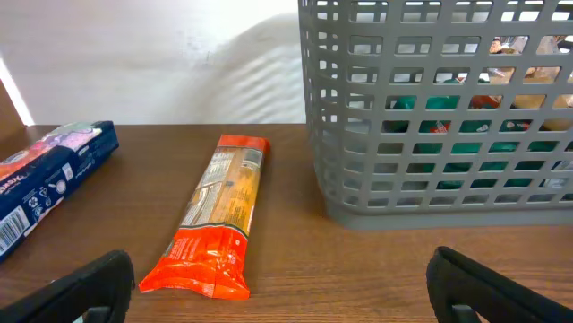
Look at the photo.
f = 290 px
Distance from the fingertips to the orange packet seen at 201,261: 7.7 inches.
